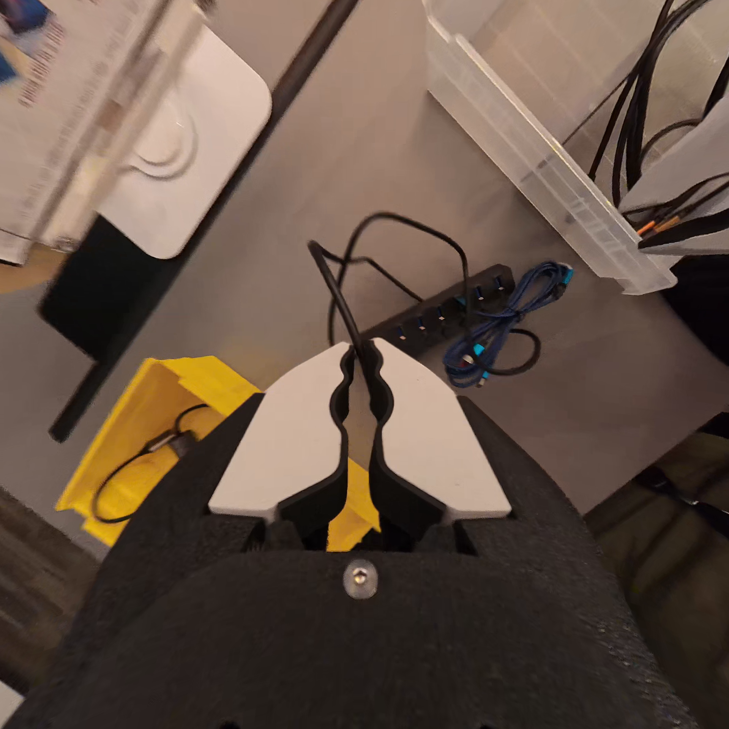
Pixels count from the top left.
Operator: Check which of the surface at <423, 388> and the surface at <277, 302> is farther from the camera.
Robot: surface at <277, 302>
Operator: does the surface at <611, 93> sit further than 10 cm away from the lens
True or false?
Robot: True.
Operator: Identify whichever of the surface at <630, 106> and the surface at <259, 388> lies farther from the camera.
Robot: surface at <259, 388>
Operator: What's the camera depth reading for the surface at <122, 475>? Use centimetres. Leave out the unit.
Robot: 38.3
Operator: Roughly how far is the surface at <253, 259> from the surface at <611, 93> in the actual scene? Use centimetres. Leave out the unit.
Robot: 39.6
